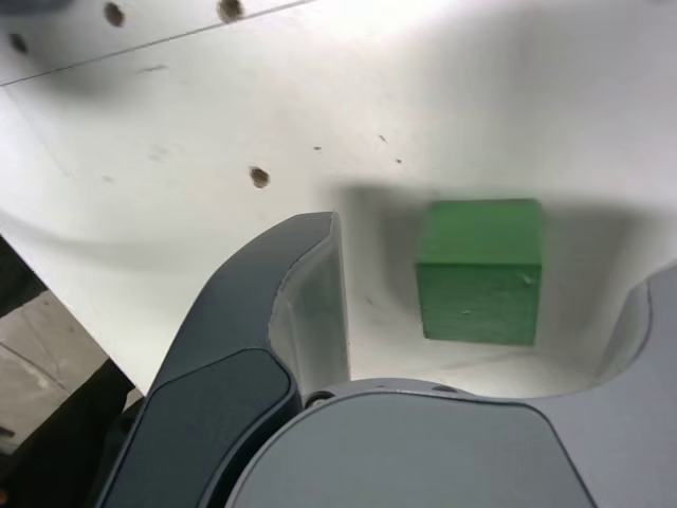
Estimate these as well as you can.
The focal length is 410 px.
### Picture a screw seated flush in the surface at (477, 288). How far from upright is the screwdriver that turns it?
2°

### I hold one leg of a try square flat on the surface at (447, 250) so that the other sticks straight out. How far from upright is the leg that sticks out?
90°

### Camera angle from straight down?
44°

